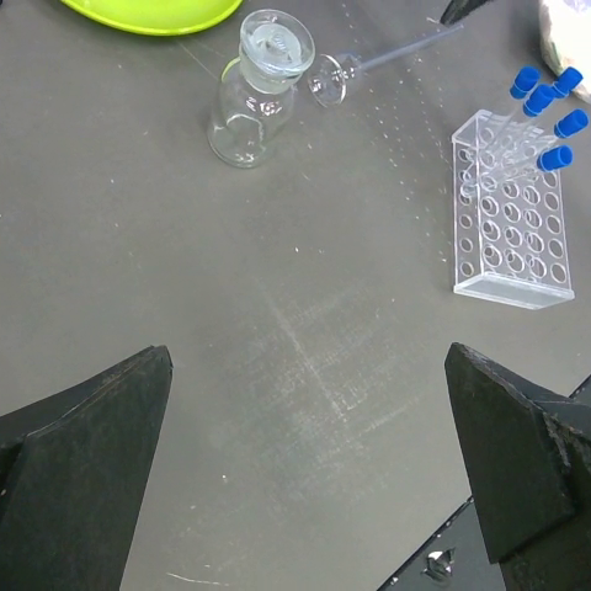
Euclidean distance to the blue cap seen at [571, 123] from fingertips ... 0.25 metres
